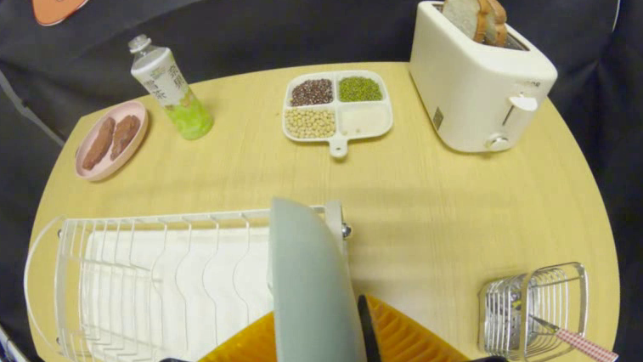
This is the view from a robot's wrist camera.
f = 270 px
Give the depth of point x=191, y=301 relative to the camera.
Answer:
269 mm.
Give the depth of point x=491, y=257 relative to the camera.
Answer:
264 mm.
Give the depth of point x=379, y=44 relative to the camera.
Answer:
509 mm.
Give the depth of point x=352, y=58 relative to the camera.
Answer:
545 mm.
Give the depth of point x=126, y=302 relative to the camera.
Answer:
269 mm.
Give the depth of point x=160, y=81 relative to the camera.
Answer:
295 mm.
